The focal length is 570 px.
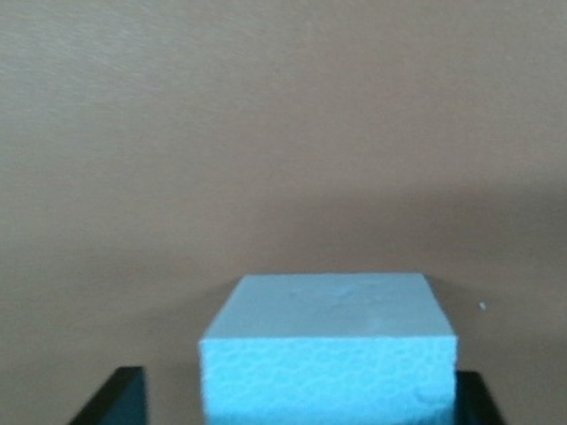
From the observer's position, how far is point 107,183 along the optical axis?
0.635 feet

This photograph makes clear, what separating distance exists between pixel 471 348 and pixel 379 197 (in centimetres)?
6.0

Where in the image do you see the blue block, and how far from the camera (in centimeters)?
(326, 390), 12.7 centimeters

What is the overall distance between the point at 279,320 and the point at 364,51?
3.58 inches

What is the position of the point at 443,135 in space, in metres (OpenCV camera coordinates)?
(0.052, -0.025, 0.180)

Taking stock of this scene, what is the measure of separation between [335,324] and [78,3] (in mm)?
133

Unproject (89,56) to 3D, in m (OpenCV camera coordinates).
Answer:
(-0.063, -0.051, 0.188)

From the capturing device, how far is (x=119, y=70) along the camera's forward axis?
0.188 m

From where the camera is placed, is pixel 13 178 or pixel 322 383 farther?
pixel 13 178

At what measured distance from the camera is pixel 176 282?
0.643 ft

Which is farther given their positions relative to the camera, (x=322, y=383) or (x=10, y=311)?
(x=10, y=311)

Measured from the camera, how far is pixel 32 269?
0.657 ft

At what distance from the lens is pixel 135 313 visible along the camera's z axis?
0.199 meters

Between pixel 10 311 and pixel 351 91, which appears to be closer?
pixel 351 91

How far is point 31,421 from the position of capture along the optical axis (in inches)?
8.21

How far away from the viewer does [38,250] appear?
19.9cm

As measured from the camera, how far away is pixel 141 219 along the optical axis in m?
0.194

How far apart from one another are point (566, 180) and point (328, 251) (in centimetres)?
8.2
